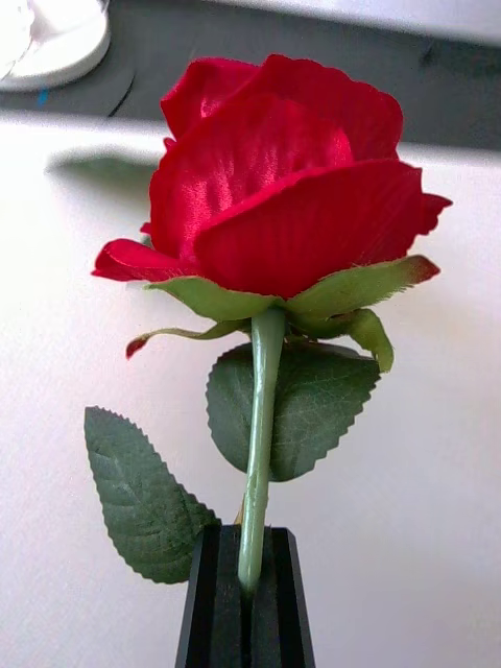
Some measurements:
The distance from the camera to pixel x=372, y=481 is 16.4 centimetres.
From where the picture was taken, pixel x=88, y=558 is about 14.1 centimetres away.
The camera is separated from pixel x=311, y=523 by 15.5 centimetres.
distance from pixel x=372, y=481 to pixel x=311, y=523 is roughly 3.0 centimetres
